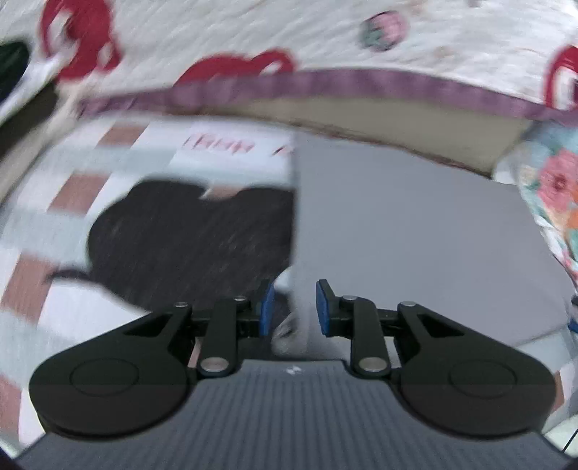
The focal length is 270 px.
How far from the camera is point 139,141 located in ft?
1.08

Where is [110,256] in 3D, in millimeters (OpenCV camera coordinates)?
(-173, 26, 210)

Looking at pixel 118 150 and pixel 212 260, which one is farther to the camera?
pixel 118 150

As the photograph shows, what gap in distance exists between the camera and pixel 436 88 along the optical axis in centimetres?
35.4

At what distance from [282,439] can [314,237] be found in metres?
0.24

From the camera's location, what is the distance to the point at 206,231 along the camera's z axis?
0.836ft

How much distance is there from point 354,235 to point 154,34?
42.4cm

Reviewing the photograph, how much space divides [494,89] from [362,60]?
0.25 metres

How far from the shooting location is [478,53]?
29.9 cm

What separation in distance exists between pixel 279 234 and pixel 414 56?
1.134 feet

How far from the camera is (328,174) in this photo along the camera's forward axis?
357 mm

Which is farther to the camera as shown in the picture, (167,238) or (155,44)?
(155,44)

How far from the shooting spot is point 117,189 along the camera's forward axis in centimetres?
26.5

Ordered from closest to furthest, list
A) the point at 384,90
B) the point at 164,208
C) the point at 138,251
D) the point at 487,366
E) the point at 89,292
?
the point at 487,366, the point at 89,292, the point at 138,251, the point at 164,208, the point at 384,90

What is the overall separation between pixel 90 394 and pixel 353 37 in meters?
0.45

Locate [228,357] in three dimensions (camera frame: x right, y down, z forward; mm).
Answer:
(-17, 33, 64)

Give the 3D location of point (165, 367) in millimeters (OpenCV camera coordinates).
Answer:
(-32, 35, 56)

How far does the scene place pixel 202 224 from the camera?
0.26 m

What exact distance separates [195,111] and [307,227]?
0.949 ft

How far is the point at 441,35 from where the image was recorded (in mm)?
295

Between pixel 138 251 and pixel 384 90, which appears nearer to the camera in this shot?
pixel 138 251

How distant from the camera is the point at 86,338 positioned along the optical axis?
15.8 cm

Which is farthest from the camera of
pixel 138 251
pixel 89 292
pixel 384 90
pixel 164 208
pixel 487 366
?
pixel 384 90
